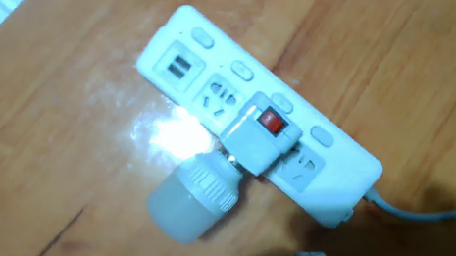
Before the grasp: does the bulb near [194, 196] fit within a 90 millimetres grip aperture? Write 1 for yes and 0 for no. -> 1
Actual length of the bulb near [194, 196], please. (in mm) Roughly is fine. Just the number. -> 69
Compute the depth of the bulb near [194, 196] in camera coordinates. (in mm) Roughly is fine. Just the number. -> 298
